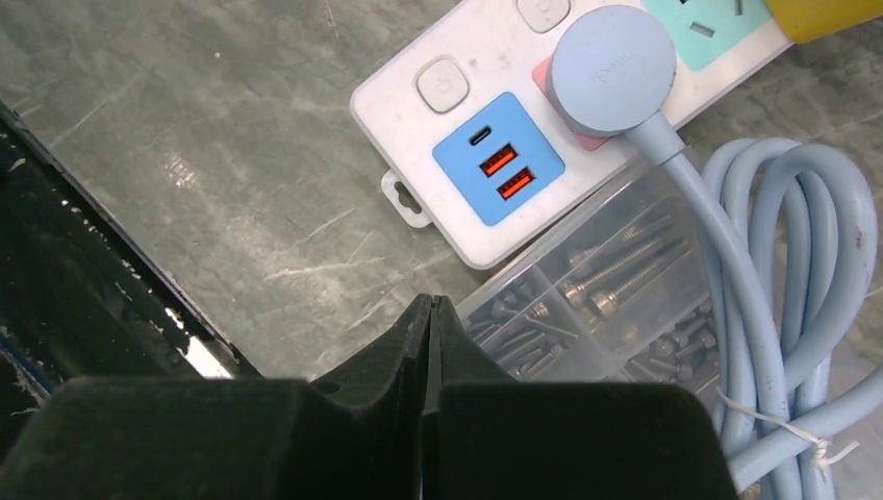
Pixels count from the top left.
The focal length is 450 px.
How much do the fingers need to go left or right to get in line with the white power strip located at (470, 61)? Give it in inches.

Right: 0.5 in.

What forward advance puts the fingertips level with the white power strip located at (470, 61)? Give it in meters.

0.062 m.

